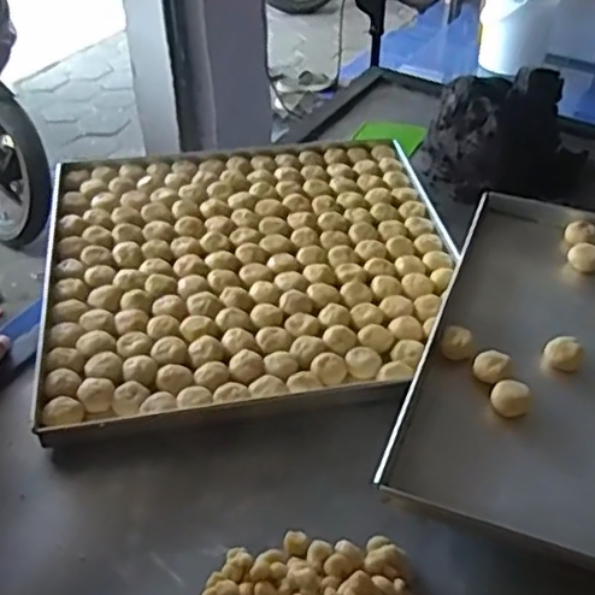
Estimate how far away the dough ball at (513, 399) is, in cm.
73.8
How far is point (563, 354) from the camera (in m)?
0.773
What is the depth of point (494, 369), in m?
0.751
